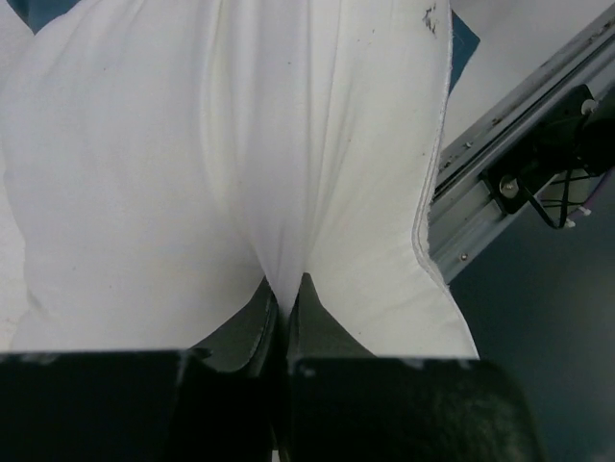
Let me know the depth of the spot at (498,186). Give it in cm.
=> Approx. 46.4cm.
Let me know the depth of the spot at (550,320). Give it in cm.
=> Approx. 50.8cm.
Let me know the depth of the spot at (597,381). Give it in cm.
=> Approx. 53.4cm.
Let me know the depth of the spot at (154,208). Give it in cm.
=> Approx. 23.4cm.
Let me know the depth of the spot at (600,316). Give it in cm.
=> Approx. 53.0cm.
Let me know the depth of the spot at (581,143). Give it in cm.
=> Approx. 40.8cm.
